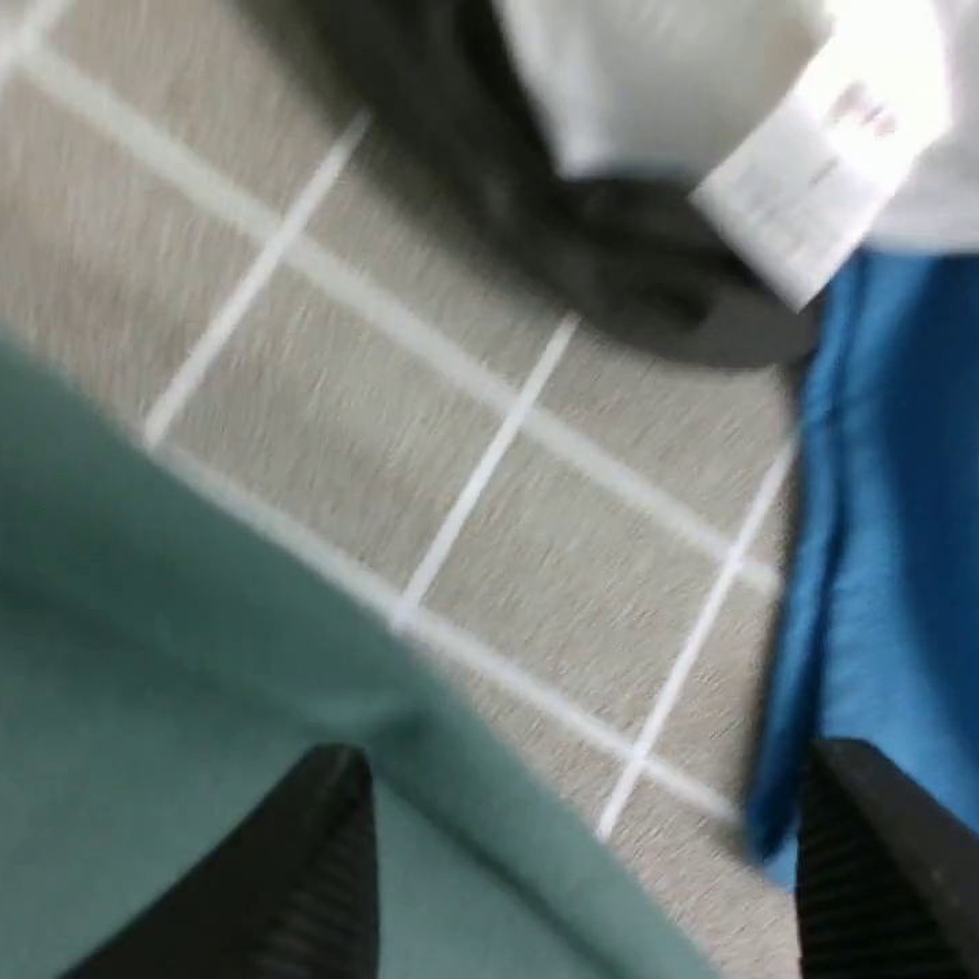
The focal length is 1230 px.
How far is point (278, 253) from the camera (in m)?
0.227
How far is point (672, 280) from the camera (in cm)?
24.0
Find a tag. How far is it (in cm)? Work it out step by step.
Position in the image: (793, 195)
Edges: (742, 257), (885, 97)
Apparent span = sqrt((885 - 742)**2 + (257 - 97)**2) = 215 px
Physical span ~ 3.5 cm
Depth = focal length * physical span / apparent span = 1230 * 3.5 / 215 = 20.0 cm
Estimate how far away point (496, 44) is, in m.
0.224
